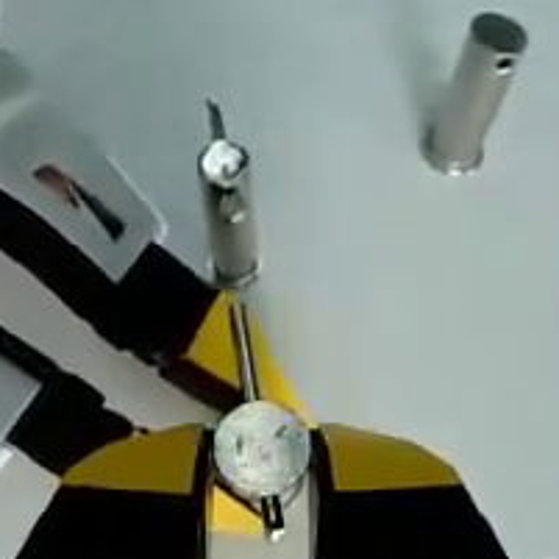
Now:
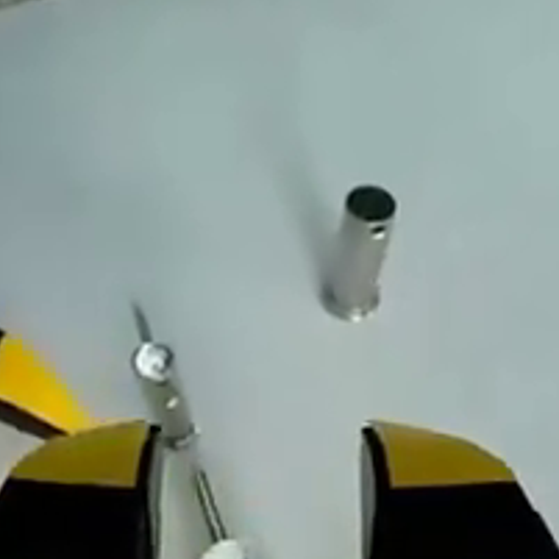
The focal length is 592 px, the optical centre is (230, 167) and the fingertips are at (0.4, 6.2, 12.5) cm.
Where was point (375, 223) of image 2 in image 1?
[503, 55]
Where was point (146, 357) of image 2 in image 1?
[215, 156]
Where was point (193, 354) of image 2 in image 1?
[266, 180]
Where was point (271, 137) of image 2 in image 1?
out of view
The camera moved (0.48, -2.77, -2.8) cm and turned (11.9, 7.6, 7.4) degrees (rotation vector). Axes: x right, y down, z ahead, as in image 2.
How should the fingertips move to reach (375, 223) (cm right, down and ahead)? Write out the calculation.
In image 1: (503, 55)
Lens distortion: too large to triangulate
Estimated depth ≈ 21.0 cm
Right of the camera ≈ 5.3 cm
Down from the camera ≈ 2.0 cm
Offset = (right, down, depth) - fingertips = (5.3, 2.0, 21.0) - (0.4, 6.2, 12.5) = (4.9, -4.2, 8.5) cm
Between the fingers? no
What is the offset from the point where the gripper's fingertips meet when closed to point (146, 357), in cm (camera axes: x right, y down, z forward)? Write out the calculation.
In image 1: (215, 156)
Lens distortion: too large to triangulate
Estimated depth ≈ 17.1 cm
Right of the camera ≈ -2.6 cm
Down from the camera ≈ 5.7 cm
Offset = (right, down, depth) - fingertips = (-2.6, 5.7, 17.1) - (0.4, 6.2, 12.5) = (-3.0, -0.5, 4.6) cm
Between the fingers? no
